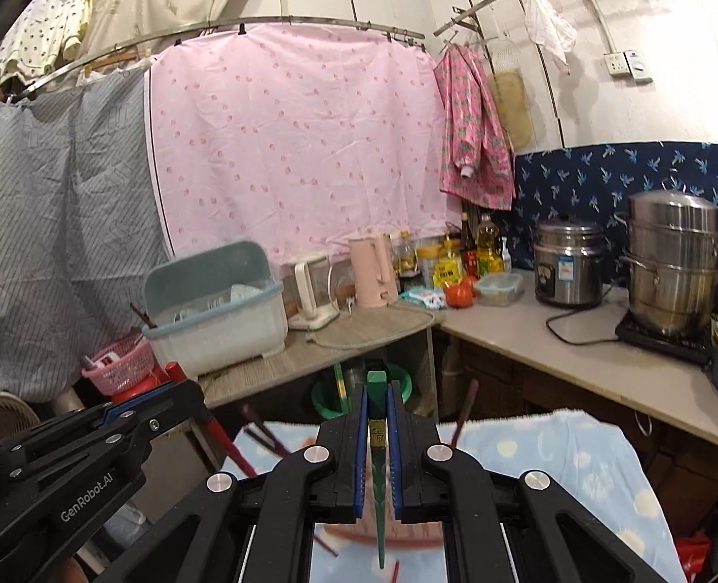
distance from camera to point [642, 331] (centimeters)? It's 51.9 cm away.
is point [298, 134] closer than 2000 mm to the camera Yep
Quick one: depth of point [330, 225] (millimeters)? Its depth is about 1125 mm.
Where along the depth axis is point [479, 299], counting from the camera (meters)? Maybe 1.018 m.
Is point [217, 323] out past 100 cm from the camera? Nope
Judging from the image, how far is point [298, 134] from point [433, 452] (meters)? Around 1.125 m.
